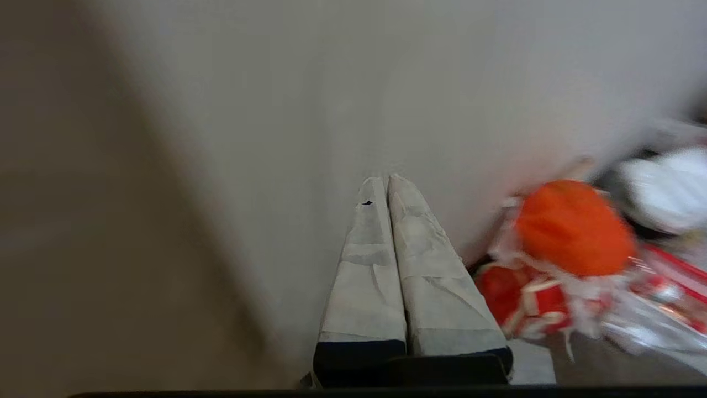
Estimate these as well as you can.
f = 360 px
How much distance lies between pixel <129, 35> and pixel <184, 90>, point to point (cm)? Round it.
Roughly 5 centimetres in a straight line.
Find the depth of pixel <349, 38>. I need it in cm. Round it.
Its depth is about 33 centimetres.
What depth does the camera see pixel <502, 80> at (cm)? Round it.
Somewhere near 49 centimetres.
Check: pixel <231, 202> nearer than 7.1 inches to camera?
no
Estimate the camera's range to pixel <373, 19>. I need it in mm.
Around 329 millimetres.
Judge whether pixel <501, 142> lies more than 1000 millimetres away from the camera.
no
